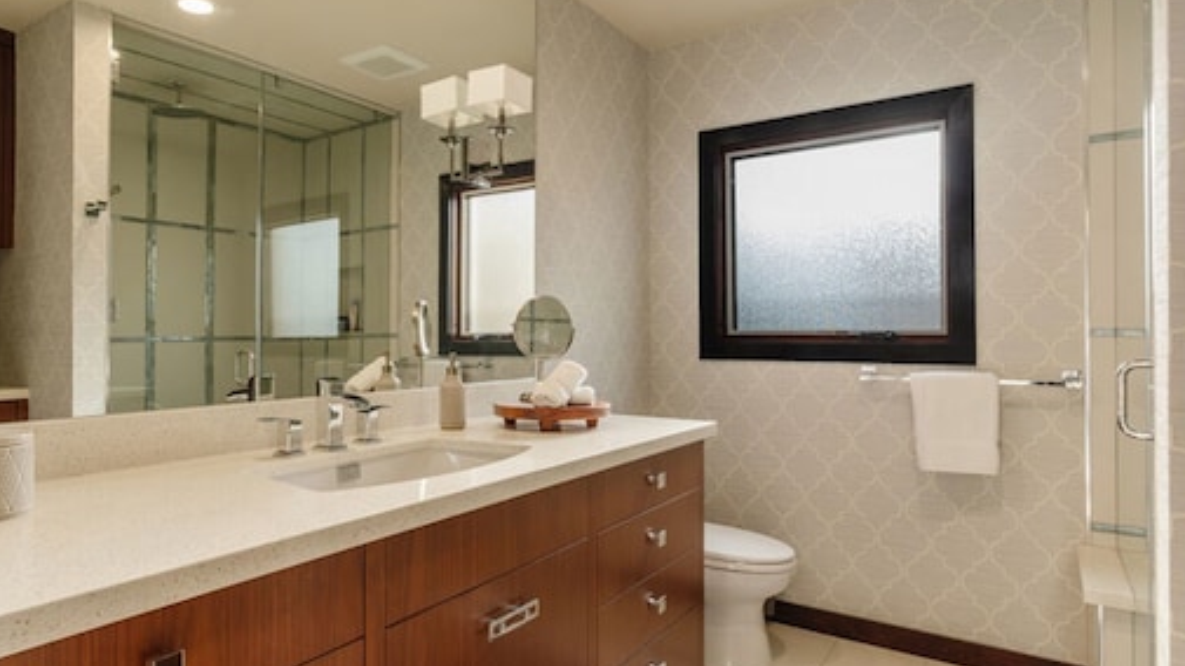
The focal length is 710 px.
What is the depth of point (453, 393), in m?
1.983
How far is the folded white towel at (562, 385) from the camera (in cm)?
206.4
